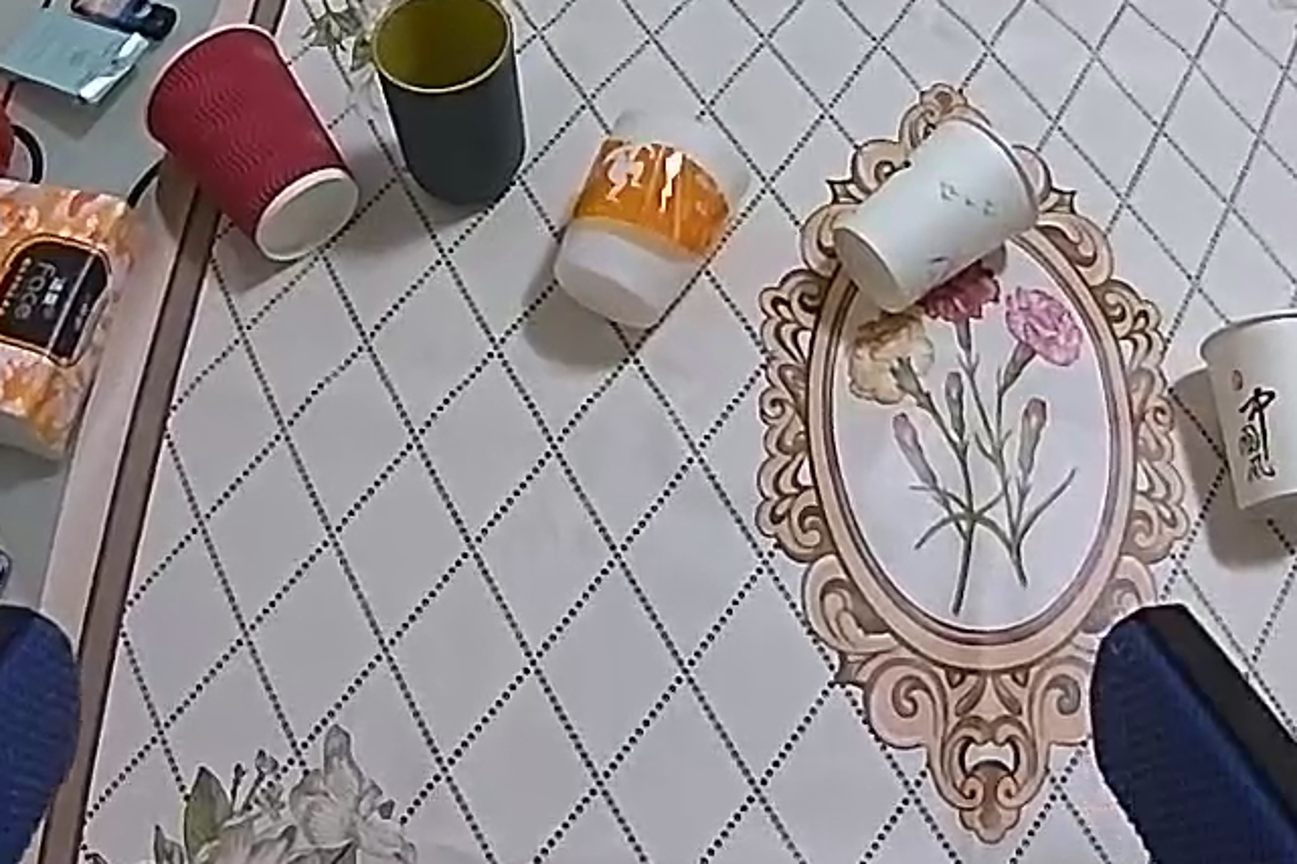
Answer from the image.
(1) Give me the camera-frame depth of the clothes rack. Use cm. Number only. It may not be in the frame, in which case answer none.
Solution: none
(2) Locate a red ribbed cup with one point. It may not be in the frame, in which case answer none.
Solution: (249, 142)
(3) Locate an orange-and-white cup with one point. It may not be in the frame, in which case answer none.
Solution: (640, 219)
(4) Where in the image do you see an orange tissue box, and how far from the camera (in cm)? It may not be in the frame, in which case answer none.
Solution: (15, 308), 58.3 centimeters
